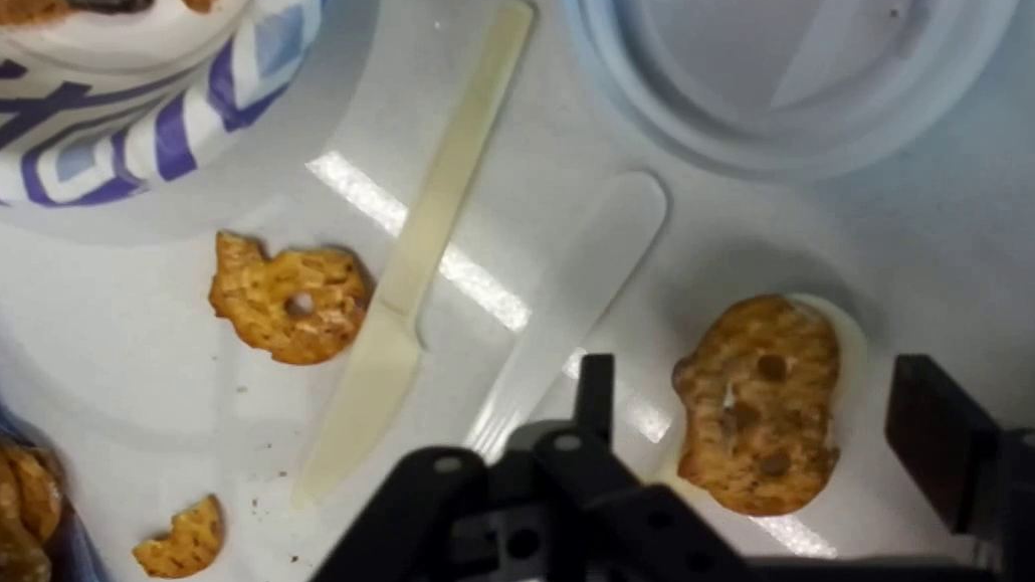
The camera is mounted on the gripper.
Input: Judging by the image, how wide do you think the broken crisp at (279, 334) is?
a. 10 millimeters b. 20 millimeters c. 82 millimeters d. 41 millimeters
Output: d
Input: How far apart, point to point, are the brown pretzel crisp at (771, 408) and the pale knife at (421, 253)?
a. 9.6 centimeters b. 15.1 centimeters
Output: a
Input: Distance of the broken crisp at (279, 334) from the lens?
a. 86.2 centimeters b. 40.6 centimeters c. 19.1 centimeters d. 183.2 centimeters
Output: c
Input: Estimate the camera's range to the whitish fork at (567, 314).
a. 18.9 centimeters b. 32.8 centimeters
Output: a
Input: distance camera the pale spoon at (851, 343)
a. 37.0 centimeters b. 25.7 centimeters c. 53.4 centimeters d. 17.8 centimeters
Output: d
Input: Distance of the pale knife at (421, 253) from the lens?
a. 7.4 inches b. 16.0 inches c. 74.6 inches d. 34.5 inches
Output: a
